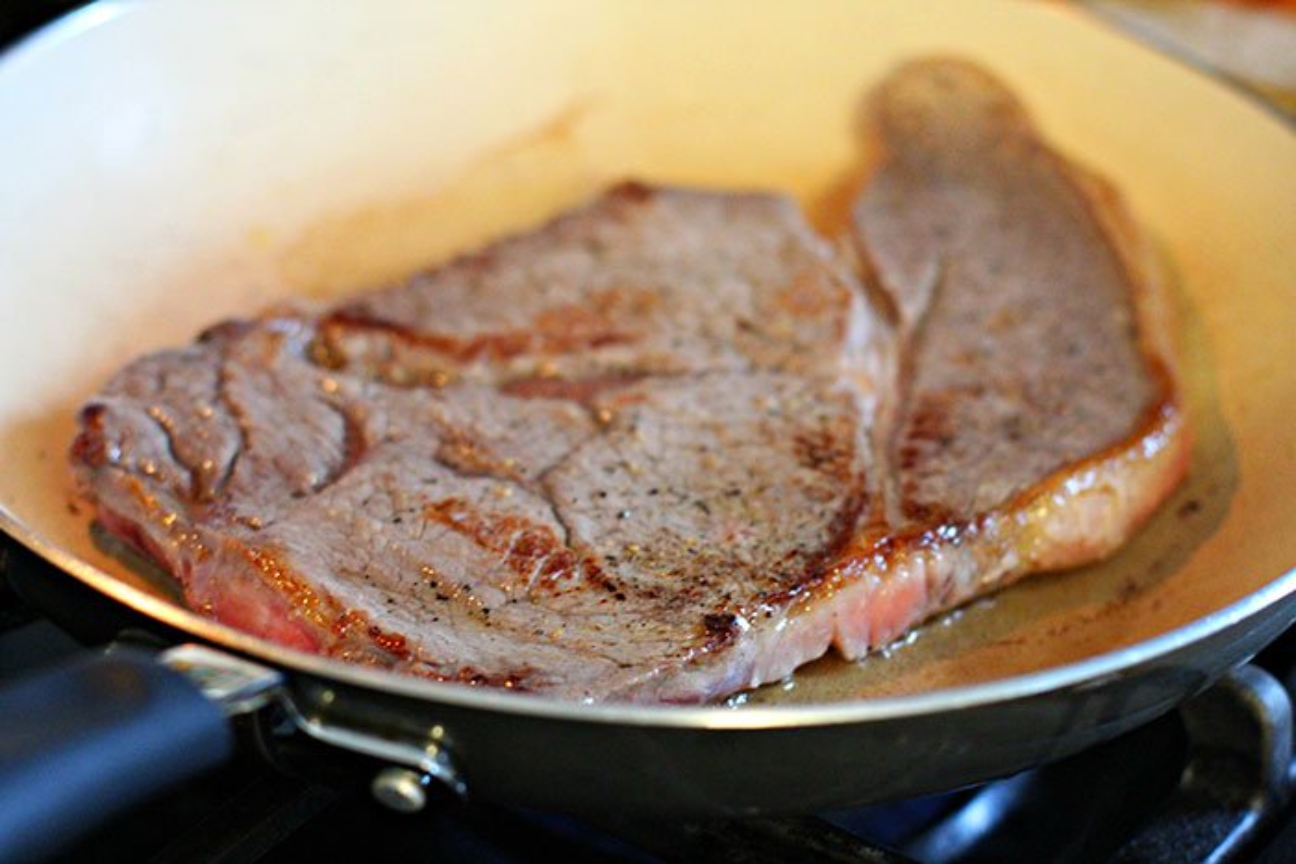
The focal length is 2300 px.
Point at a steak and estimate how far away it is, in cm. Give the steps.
Pixel: (674, 422)
Edges: (110, 524), (1156, 339)
Size in the image = √((1156 - 110)² + (524 - 339)²) = 1062 px
Physical size ≈ 21.5 cm
Depth = focal length × physical size / size in the image = 2300 × 21.5 / 1062 = 46.6 cm
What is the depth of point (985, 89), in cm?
58.2
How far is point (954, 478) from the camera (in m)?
0.464
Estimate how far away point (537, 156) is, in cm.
58.4
